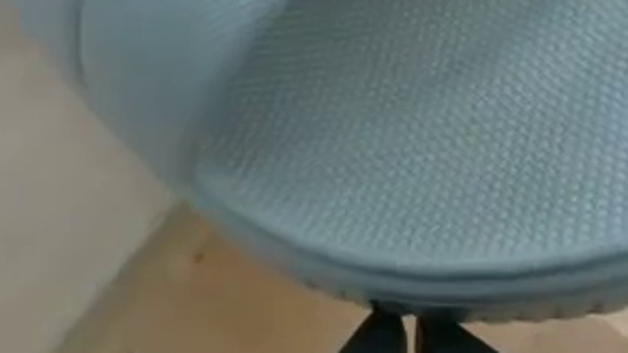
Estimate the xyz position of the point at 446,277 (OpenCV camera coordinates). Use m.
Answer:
(0.018, 0.013, 0.091)

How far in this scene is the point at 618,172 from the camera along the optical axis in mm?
92

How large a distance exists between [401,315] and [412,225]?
0.043 feet

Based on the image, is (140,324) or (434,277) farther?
(140,324)

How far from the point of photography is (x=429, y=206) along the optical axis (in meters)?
0.098

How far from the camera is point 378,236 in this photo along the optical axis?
0.321ft

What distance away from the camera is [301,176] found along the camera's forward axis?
4.15 inches

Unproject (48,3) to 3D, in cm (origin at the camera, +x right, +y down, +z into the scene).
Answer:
(-4.0, -2.6, 10.9)

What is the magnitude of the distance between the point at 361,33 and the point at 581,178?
0.137 ft

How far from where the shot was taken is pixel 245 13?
0.090 meters

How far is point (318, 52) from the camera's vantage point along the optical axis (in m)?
0.113

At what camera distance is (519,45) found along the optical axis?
10.7 centimetres

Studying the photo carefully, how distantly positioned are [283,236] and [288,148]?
0.57 inches

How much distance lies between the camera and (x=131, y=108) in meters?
0.109

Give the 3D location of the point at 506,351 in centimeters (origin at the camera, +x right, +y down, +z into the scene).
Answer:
(6.9, 6.3, 24.4)

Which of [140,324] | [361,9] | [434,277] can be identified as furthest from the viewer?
[140,324]

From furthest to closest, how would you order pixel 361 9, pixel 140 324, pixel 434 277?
pixel 140 324 → pixel 361 9 → pixel 434 277

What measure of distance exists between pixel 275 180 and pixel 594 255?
4.7cm

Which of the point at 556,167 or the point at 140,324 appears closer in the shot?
the point at 556,167

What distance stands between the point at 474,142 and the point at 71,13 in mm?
62

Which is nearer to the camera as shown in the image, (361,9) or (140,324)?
(361,9)

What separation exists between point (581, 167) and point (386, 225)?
28 mm

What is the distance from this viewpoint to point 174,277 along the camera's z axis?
0.292 meters
